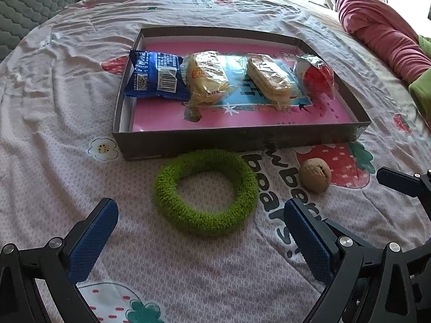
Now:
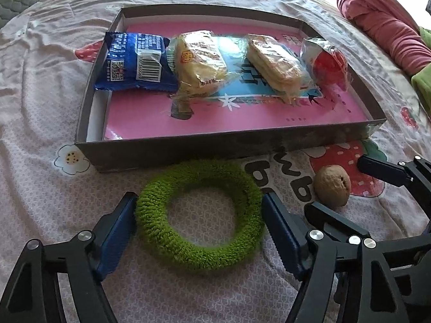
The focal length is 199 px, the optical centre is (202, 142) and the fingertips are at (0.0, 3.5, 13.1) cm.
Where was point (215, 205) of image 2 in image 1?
[216, 185]
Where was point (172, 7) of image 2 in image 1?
[184, 29]
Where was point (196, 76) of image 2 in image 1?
[204, 88]
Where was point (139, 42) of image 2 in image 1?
[159, 60]
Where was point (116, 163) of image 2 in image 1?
[139, 151]
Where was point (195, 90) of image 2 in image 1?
[203, 99]
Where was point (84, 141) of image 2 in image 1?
[119, 132]
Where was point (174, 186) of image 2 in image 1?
[183, 167]
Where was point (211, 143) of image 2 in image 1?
[215, 139]
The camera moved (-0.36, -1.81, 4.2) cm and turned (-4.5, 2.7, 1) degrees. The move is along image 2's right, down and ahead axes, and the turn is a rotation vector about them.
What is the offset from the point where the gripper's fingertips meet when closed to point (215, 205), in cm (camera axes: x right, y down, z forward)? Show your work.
In image 1: (216, 185)
Lens distortion: small
Without the rotation = (216, 185) rotated by (4.5, -2.7, -1) degrees = (207, 169)
Parallax in y = 169 - 205 = -36 px
Pixels from centre = 169 - 142 = 27 px
Depth = (focal length · move down - pixels from centre · move ahead) / parallax = (199 · (-1.81) - 27 · 4.2) / (-36) = (-360.19 - 113.4) / (-36) = -473.59 / (-36) = 13.2 cm
Right of the camera ≈ 0.9 cm
Down from the camera ≈ 4.3 cm
Offset = (right, down, depth) - fingertips = (0.9, 4.3, 13.2) - (0.0, 3.5, 13.1) = (0.9, 0.8, 0.1) cm
If I closed now, would that point be between the fingertips? yes
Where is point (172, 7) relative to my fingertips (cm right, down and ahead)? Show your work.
In image 1: (184, 29)
Lens distortion: too large to triangulate
Estimated depth ≈ 23.4 cm
Right of the camera ≈ -4.3 cm
Down from the camera ≈ -19.2 cm
Offset = (right, down, depth) - fingertips = (-4.3, -19.2, 23.4) - (0.0, 3.5, 13.1) = (-4.3, -22.7, 10.3) cm
If I closed now, would that point be between the fingertips? no
